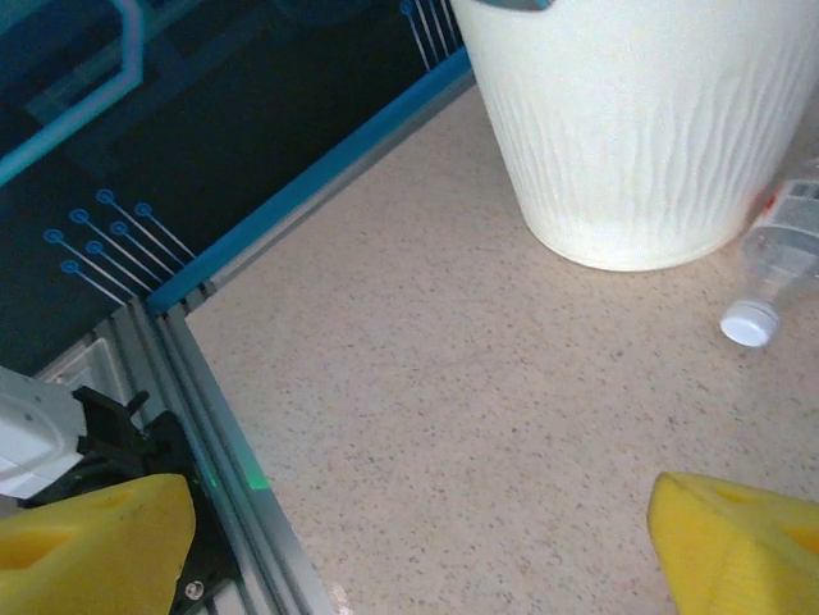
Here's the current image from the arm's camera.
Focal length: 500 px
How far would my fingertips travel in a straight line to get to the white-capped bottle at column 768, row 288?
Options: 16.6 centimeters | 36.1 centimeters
36.1 centimeters
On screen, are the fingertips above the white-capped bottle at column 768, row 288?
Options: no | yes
no
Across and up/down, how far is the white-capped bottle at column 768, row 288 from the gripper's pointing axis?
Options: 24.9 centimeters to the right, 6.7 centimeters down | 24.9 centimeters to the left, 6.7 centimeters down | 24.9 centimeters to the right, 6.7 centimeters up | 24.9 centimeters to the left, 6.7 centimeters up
24.9 centimeters to the right, 6.7 centimeters down
